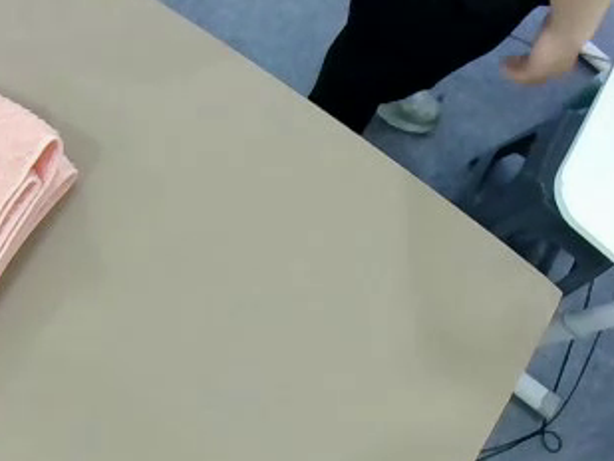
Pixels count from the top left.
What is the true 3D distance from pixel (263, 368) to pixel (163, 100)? 291 mm
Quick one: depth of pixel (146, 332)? 657 mm
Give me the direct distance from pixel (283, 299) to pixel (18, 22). 411 mm
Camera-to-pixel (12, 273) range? 643 mm
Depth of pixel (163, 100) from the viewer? 724 mm
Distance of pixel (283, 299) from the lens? 695 mm
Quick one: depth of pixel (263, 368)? 673 mm
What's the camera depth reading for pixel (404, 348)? 710 mm
